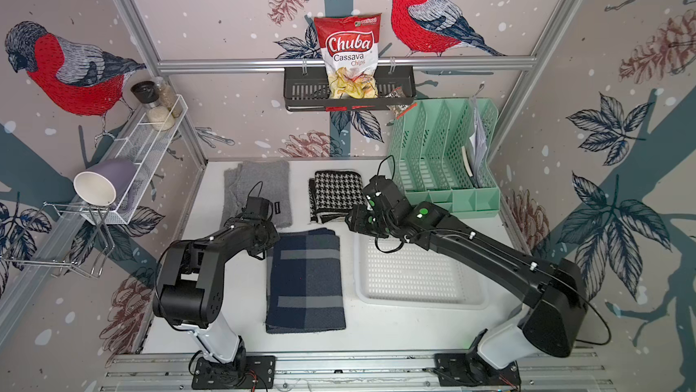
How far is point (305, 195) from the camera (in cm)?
111.4
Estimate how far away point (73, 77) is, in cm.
67.8
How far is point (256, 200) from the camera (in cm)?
79.7
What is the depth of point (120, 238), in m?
0.820
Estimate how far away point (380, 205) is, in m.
0.609
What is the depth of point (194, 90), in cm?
106.3
